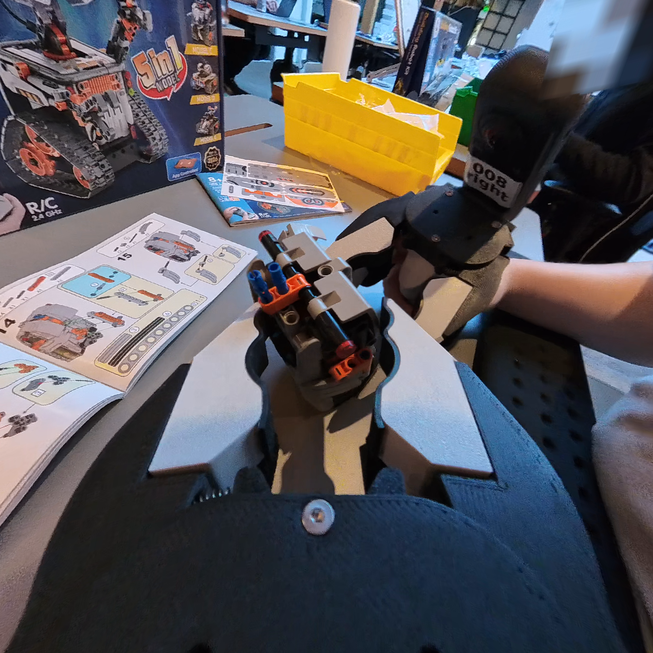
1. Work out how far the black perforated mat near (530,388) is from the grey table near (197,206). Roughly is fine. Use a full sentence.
From the black perforated mat near (530,388) to the grey table near (197,206) it is 40 centimetres.
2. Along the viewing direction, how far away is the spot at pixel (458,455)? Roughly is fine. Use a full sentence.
The camera is separated from the spot at pixel (458,455) by 6 centimetres.
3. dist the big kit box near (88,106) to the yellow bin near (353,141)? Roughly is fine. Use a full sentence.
The yellow bin near (353,141) lies at a distance from the big kit box near (88,106) of about 35 centimetres.
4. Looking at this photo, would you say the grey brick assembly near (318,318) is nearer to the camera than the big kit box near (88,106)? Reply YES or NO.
YES.
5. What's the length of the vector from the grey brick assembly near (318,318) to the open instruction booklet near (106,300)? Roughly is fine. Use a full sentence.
From the grey brick assembly near (318,318) to the open instruction booklet near (106,300) it is 20 centimetres.
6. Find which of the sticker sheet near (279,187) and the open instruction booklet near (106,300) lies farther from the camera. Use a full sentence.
Measured from the camera, the farther of the sticker sheet near (279,187) and the open instruction booklet near (106,300) is the sticker sheet.
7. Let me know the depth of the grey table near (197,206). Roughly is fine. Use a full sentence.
The distance from the camera to the grey table near (197,206) comes out to 33 centimetres.
